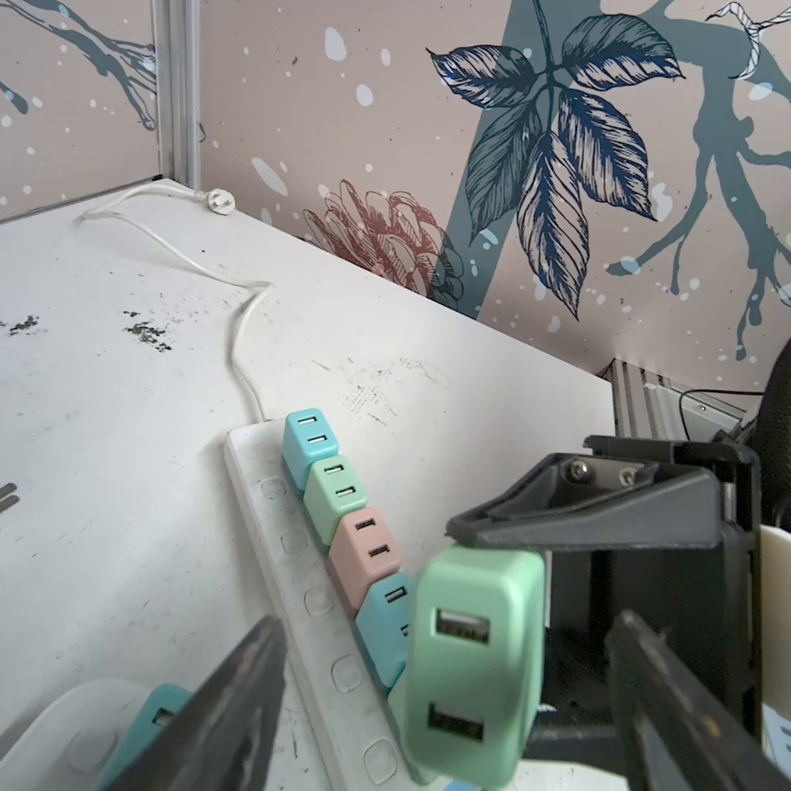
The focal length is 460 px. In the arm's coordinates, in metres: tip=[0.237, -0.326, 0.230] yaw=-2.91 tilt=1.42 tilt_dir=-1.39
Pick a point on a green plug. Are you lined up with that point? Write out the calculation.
Green plug: at (475, 653)
Going straight down, the gripper lands at: (432, 654)
Error right in the picture ≈ 0.009 m
Error up in the picture ≈ -0.001 m
Picture right, in the arm's axes = (cos(yaw), sin(yaw)) = (cos(-2.91), sin(-2.91)) = (-0.973, -0.230)
Picture up, in the arm's axes = (-sin(yaw), cos(yaw)) = (0.230, -0.973)
Move = error right * picture right + error up * picture up = 0.009 * (-0.973, -0.230) + (-0.001) * (0.230, -0.973) = (-0.009, -0.001) m
New position = tip + move = (0.237, -0.326) + (-0.009, -0.001) = (0.228, -0.327) m
Length of the move = sqrt((-0.009)^2 + (-0.001)^2) = 0.009 m
Lined up (within 0.02 m)? 0.009 < 0.02, so yes
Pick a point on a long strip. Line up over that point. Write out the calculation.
Long strip: at (294, 539)
Going straight down, the gripper lands at: (432, 654)
Error right in the picture ≈ -0.047 m
Error up in the picture ≈ 0.141 m
Picture right, in the arm's axes = (cos(yaw), sin(yaw)) = (cos(-2.91), sin(-2.91)) = (-0.973, -0.230)
Picture up, in the arm's axes = (-sin(yaw), cos(yaw)) = (0.230, -0.973)
Move = error right * picture right + error up * picture up = -0.047 * (-0.973, -0.230) + 0.141 * (0.230, -0.973) = (0.078, -0.126) m
New position = tip + move = (0.237, -0.326) + (0.078, -0.126) = (0.315, -0.452) m
Length of the move = sqrt(0.078^2 + (-0.126)^2) = 0.148 m
Already lined up (within 0.02 m)? 0.148 >= 0.02, so no
